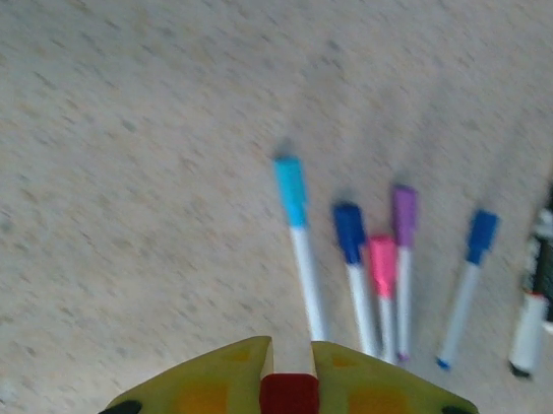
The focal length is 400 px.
### Can you tell how far the red cap at (289, 412) is from the camera, in cm? Round it. Write numbers in words.
seven centimetres

### Can you tell how far the capped pens at (383, 278) is from the camera, in cm? Round it. Write numbers in words.
twenty-two centimetres

### Can you tell how far the spot at (396, 376) is from the camera, in cm? Round it. Write numbers in words.
seven centimetres

### Can you tell how far the spot at (60, 90) is from the camera, in cm? Round it. Write numbers in words.
sixteen centimetres

### Can you tell how far the spot at (518, 142) is from the camera, in cm? Round it. Write numbers in words.
twenty-seven centimetres

